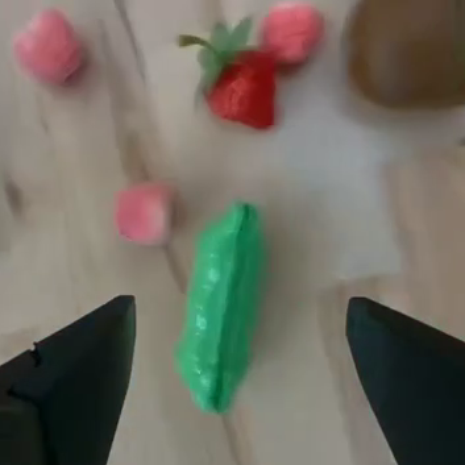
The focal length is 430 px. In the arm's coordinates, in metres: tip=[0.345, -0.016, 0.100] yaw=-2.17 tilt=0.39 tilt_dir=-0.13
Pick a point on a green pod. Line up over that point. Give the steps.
Green pod: at (224, 289)
Going straight down, the gripper lands at: (261, 281)
Error right in the image ≈ -0.016 m
Error up in the image ≈ -0.004 m
Image right, in the arm's axes = (cos(yaw), sin(yaw)) = (cos(-2.17), sin(-2.17)) = (-0.564, -0.826)
Image up, in the arm's axes = (-sin(yaw), cos(yaw)) = (0.826, -0.564)
Move = error right × image right + error up × image up = -0.016 × (-0.564, -0.826) + (-0.004) × (0.826, -0.564) = (0.006, 0.015) m
New position = tip + move = (0.345, -0.016) + (0.006, 0.015) = (0.351, -0.001) m
Distance to move = √(0.006² + 0.015²) = 0.016 m
Lined up before the move (within 0.02 m)? 0.016 < 0.02, so yes
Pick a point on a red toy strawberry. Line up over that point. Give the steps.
Red toy strawberry: at (240, 69)
Going straight down, the gripper lands at: (261, 281)
Error right in the image ≈ -0.007 m
Error up in the image ≈ 0.091 m
Image right, in the arm's axes = (cos(yaw), sin(yaw)) = (cos(-2.17), sin(-2.17)) = (-0.564, -0.826)
Image up, in the arm's axes = (-sin(yaw), cos(yaw)) = (0.826, -0.564)
Move = error right × image right + error up × image up = -0.007 × (-0.564, -0.826) + 0.091 × (0.826, -0.564) = (0.079, -0.046) m
New position = tip + move = (0.345, -0.016) + (0.079, -0.046) = (0.424, -0.062) m
Distance to move = √(0.079² + (-0.046)²) = 0.091 m
Lined up before the move (within 0.02 m)? 0.091 ≥ 0.02, so no
